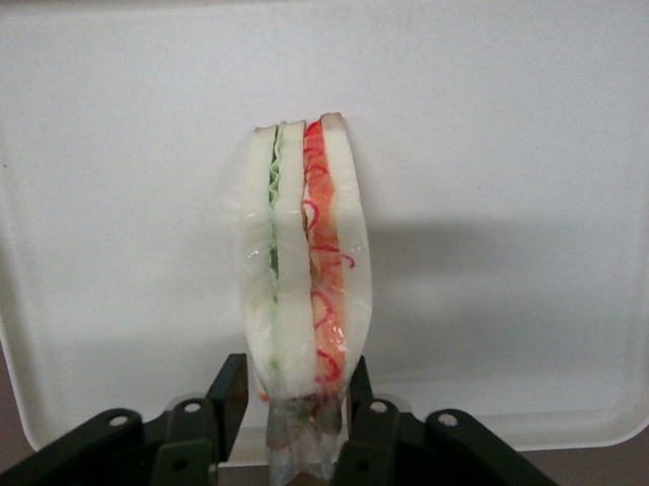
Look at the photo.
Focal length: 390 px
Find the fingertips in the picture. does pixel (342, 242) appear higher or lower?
Pixel (342, 242) is higher in the picture.
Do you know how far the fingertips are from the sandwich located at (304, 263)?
approx 51 mm
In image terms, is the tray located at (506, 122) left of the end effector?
no
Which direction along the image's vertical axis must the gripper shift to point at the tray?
Camera frame says up.
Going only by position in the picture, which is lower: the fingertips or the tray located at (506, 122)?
In the picture, the fingertips appear lower than the tray located at (506, 122).
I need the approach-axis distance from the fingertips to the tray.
About 58 mm along the axis.
